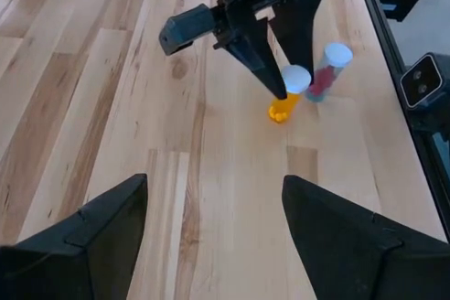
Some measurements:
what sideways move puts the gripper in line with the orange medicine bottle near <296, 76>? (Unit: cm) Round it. 8 cm to the right
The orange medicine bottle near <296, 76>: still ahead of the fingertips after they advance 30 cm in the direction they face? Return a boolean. false
